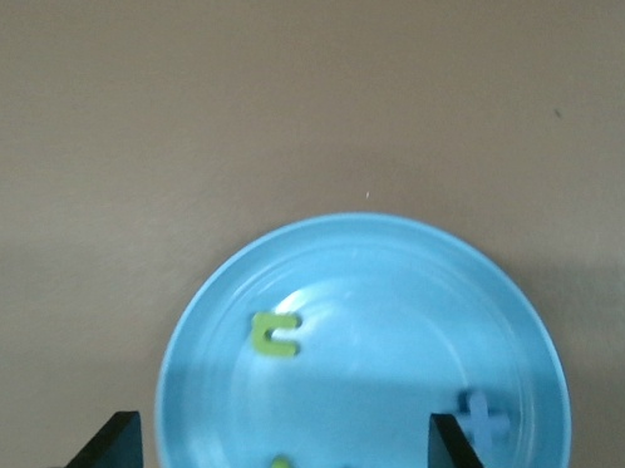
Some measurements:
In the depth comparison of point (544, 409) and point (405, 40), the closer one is point (544, 409).
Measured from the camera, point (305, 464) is 0.251 meters away.
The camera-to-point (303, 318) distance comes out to 0.259 meters.
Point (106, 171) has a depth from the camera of 0.282 meters.
